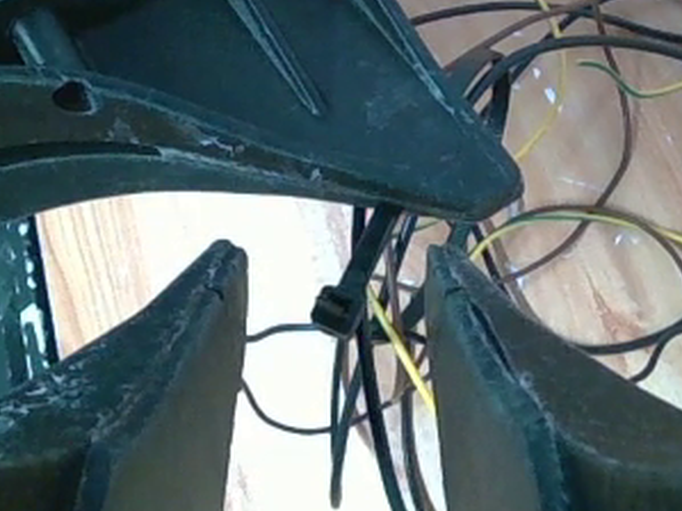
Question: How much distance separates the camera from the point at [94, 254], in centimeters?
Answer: 35.3 centimeters

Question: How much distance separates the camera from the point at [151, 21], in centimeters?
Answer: 17.0 centimeters

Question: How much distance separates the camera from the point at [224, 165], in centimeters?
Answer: 16.8 centimeters

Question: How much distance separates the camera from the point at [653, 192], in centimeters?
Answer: 26.2 centimeters

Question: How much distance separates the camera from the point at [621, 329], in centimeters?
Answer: 26.1 centimeters

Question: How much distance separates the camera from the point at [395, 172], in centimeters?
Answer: 15.9 centimeters

